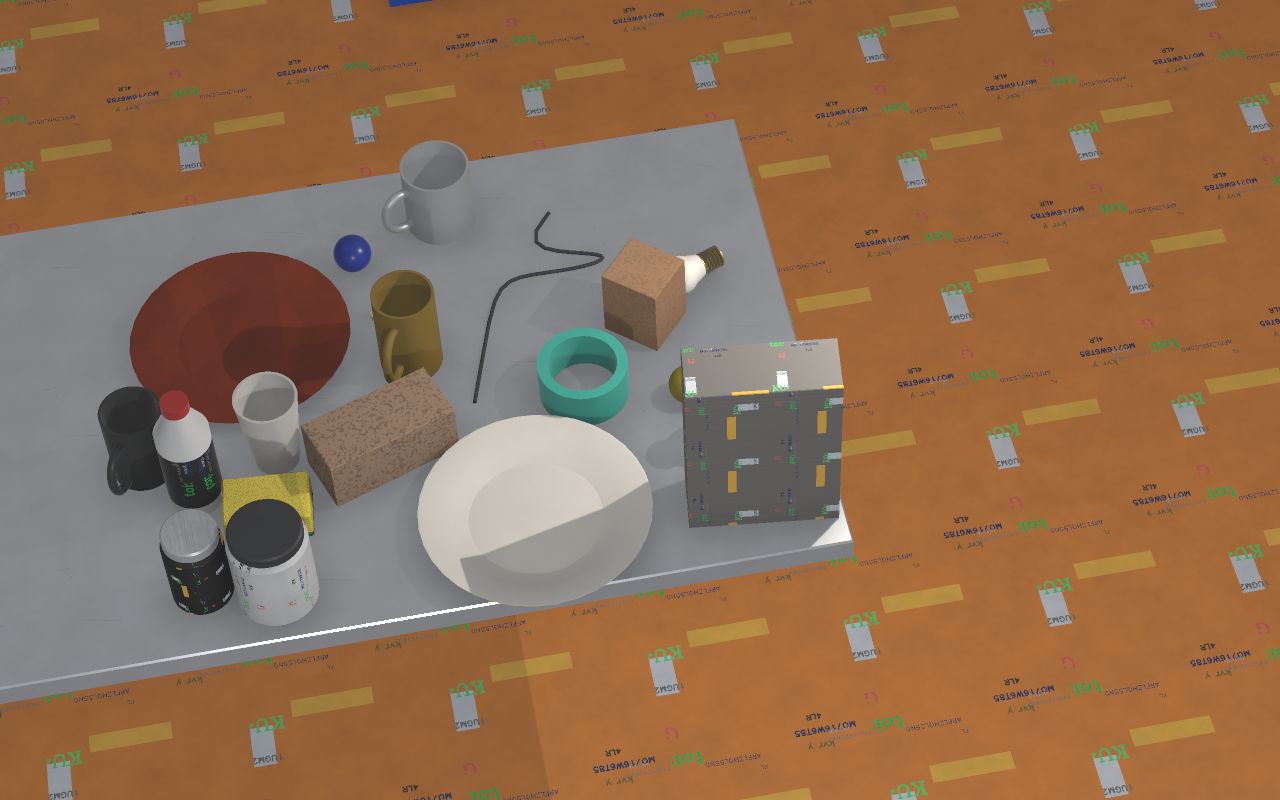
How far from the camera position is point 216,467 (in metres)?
3.140

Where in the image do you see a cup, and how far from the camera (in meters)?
[269,420], 3.112 meters

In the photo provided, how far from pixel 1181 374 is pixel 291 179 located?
142.7 cm

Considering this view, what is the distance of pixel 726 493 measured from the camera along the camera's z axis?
10.147 feet

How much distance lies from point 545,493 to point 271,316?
0.404 metres

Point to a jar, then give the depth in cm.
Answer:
(196, 562), 301.8 cm

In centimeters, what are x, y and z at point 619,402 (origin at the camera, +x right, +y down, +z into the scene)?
(-2.2, 0.3, 322.5)

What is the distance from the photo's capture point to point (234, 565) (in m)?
3.008

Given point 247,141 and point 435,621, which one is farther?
point 247,141

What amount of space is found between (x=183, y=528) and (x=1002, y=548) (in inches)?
60.93

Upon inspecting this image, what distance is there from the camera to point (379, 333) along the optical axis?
10.577 ft

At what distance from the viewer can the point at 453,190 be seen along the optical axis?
333.1 centimetres

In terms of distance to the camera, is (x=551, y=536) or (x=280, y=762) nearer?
(x=551, y=536)

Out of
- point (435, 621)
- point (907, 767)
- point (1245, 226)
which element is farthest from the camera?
point (1245, 226)

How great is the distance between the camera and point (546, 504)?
3159mm

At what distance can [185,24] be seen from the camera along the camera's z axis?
4.918m

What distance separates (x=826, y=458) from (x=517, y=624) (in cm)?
119.6

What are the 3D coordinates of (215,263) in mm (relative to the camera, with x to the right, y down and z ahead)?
(-484, -156, 3369)

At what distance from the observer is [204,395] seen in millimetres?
3260
